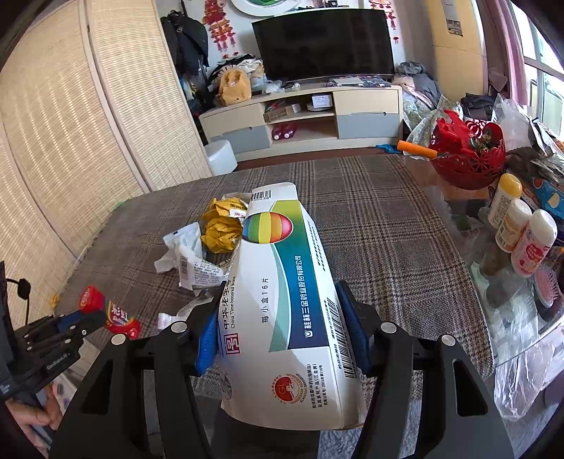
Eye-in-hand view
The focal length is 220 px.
Q1. Quick one: depth of the spot at (116, 285)? Reply in plain English.
A1. It's 364 millimeters away.

Q2. What's the z-distance of the spot at (176, 129) from the camera? Reply in plain English.
A2. Roughly 936 millimeters from the viewpoint.

Q3. Tell me the distance from the viewpoint to the spot at (286, 307). Reply in plain English.
A3. It's 84 millimeters away.

Q4. Along the viewing direction, how far away is the spot at (423, 83)? Reply in plain English.
A4. Somewhere near 1084 millimeters.

Q5. Depth estimate for the spot at (255, 389), please. Reply in plain English.
A5. 66 millimeters or so.

Q6. Which lies at a shorter distance from the camera: the spot at (322, 268) or the spot at (414, 136)? Reply in plain English.
A6. The spot at (322, 268), by the look of it.

